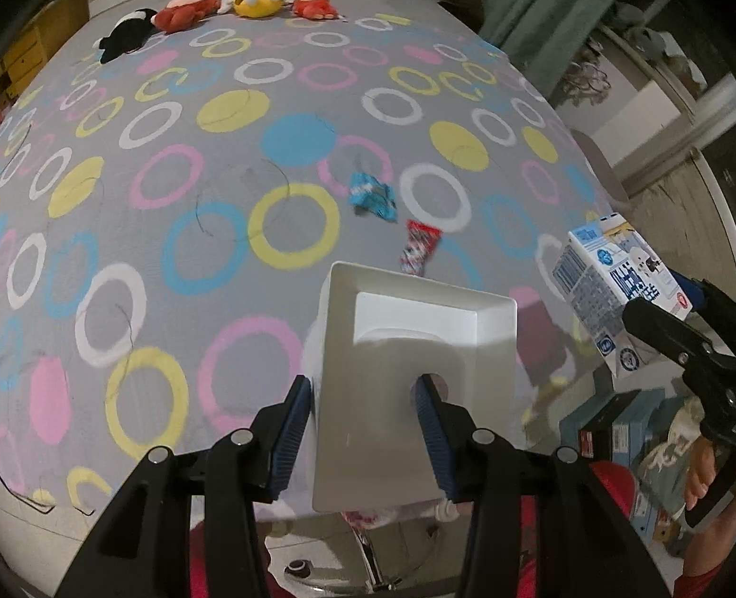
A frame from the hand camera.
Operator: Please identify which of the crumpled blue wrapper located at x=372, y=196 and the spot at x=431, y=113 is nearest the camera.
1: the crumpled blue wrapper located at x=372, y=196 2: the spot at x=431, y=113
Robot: 1
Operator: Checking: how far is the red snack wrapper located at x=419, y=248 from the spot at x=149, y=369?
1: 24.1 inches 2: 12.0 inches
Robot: 2
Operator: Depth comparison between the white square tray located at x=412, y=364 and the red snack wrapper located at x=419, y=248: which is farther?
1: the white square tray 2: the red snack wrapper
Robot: 2
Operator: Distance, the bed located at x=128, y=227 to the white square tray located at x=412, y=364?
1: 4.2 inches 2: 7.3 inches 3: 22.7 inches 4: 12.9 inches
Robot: 4
